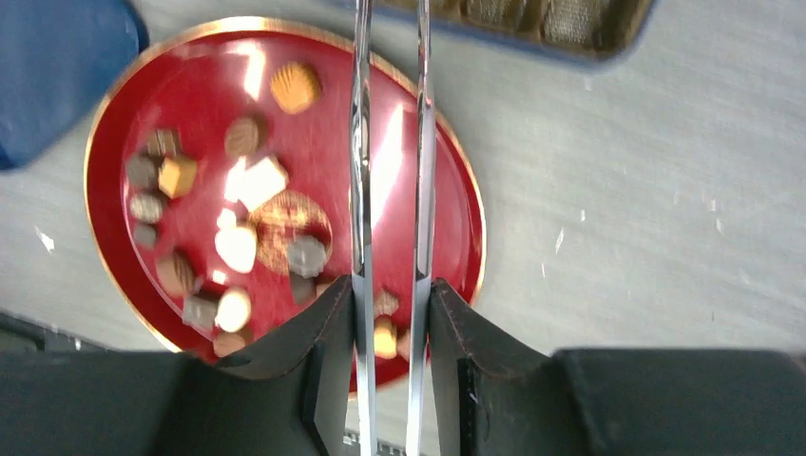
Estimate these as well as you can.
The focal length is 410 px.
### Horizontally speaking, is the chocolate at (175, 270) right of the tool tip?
no

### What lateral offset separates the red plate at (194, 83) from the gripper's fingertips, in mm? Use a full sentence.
The left/right gap between the gripper fingers and the red plate at (194, 83) measures 138 mm left.

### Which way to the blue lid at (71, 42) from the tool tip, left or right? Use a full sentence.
Compared with the jaws, the blue lid at (71, 42) is off to the left.

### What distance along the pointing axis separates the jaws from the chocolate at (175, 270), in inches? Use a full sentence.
The approach-axis offset between the TCP and the chocolate at (175, 270) is 4.2 in.

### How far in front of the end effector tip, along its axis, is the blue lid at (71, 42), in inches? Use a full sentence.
Looking down the gripper's axis, the fingertips are behind the blue lid at (71, 42) by 8.0 in.

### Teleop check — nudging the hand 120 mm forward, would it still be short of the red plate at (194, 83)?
yes

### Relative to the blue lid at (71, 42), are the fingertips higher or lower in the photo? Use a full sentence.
In the photo, the fingertips appear lower than the blue lid at (71, 42).

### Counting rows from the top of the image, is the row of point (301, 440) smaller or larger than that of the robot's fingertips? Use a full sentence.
The row number is larger for point (301, 440).

